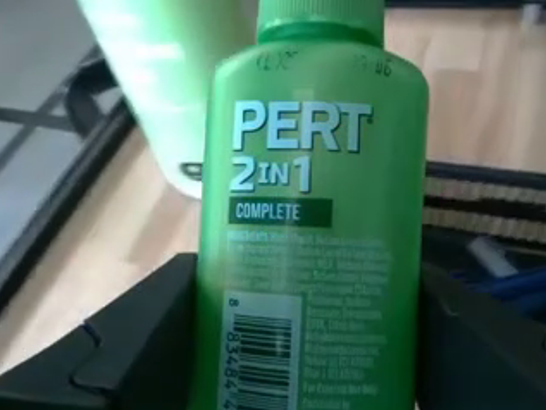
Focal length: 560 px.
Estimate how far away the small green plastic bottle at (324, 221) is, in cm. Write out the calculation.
Actual span ≈ 3.7 cm
Edge pixels: (201, 216), (418, 226)
Span in the image = √((418 − 201)² + (226 − 216)²) = 217 px
Distance = focal length × actual span ÷ span in the image = 560 × 3.7 ÷ 217 = 9.5 cm
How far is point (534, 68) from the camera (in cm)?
44.3
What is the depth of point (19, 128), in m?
2.132
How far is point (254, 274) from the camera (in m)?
0.089
